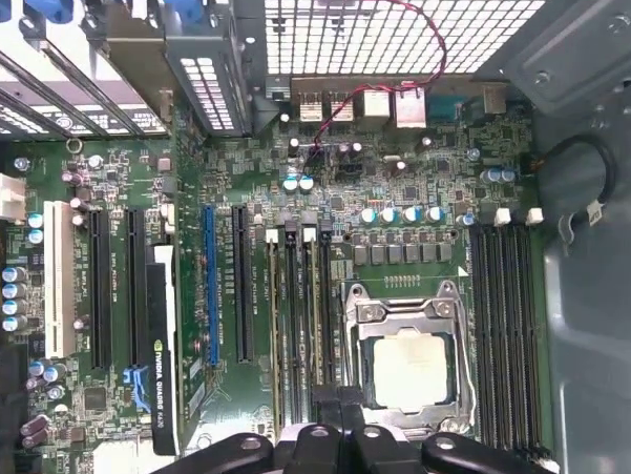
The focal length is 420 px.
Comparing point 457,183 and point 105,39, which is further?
point 457,183

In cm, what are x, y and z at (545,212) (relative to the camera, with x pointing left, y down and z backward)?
(-14.3, -1.5, -25.7)

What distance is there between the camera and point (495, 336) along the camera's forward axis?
249 mm

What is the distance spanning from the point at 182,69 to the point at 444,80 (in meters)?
0.143

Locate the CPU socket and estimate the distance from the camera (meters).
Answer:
(413,370), 0.241 meters

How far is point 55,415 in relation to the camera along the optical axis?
0.230 meters

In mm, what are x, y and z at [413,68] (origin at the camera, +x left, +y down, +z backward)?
(-51, -87, -216)

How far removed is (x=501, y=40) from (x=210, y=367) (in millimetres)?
221

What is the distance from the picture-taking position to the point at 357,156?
0.821 feet

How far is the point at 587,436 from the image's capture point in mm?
228

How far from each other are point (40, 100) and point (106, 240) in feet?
0.268

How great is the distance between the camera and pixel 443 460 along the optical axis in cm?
10.1

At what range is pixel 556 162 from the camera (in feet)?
0.797

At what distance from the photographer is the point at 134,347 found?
0.233 metres

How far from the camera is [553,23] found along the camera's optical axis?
172 millimetres

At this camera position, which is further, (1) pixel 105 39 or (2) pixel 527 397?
(2) pixel 527 397

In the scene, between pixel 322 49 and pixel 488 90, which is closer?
pixel 322 49

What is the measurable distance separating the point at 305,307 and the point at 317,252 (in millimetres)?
33
